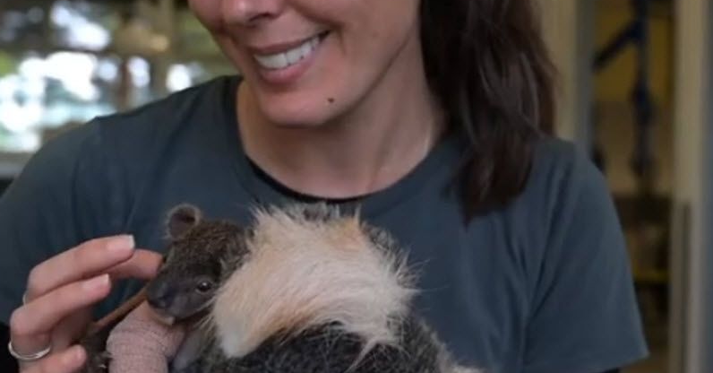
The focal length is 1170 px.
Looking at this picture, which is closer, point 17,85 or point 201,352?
point 201,352

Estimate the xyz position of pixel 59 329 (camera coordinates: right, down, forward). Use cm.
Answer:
(-18, 9, 74)

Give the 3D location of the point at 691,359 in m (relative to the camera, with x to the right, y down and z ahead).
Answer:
(1.36, 0.70, 4.67)

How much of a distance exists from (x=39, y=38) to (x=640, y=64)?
5.44 metres

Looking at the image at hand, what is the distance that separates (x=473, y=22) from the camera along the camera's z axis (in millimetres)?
1061

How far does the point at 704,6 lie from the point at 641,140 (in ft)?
7.54

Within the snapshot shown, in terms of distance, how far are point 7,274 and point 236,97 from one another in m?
0.24

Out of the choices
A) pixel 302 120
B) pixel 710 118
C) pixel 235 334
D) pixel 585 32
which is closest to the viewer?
pixel 235 334

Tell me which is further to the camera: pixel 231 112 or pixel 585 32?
pixel 585 32

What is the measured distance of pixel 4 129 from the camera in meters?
9.87

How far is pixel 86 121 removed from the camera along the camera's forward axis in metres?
1.03

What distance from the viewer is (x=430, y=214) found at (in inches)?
37.1

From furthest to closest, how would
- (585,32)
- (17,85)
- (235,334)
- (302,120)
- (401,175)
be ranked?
(17,85), (585,32), (401,175), (302,120), (235,334)

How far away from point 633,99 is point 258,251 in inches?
245

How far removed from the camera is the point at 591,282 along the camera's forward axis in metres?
0.98

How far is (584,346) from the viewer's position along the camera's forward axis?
0.98 meters

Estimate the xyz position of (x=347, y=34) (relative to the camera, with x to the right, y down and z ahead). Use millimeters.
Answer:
(-6, -108, 826)

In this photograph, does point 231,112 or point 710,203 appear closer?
point 231,112

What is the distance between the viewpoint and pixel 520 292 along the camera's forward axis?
96cm

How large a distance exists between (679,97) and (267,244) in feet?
14.3

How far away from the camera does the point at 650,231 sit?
6887 millimetres

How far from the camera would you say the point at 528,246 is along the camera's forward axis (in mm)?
965

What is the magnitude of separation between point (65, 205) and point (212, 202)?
0.12 metres
